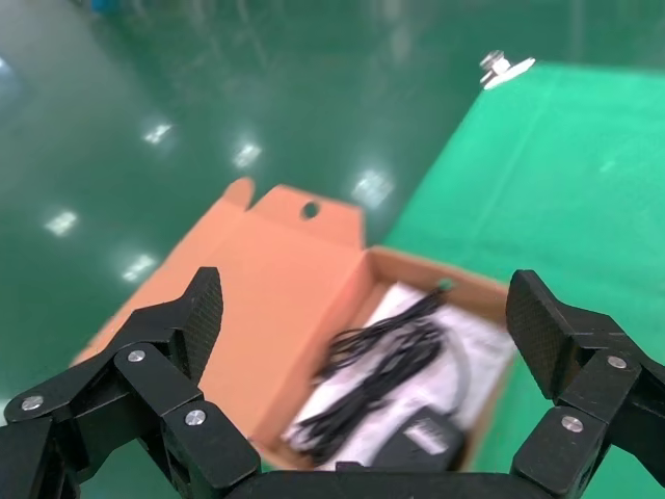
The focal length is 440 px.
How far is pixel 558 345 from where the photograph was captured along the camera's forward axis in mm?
116

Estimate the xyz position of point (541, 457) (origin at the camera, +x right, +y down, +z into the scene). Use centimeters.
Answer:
(3.5, 3.5, 7.5)

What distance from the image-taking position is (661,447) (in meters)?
0.097

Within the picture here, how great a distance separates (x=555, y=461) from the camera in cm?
7.5

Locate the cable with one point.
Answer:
(387, 364)

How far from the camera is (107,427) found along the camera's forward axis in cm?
9.8

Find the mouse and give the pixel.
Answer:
(418, 442)

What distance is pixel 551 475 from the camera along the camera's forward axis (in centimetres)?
7.2

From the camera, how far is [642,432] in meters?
0.099

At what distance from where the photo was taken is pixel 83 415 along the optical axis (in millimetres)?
93

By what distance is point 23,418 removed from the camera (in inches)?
3.41

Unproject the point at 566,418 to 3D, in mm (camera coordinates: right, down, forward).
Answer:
(44, 32, 84)
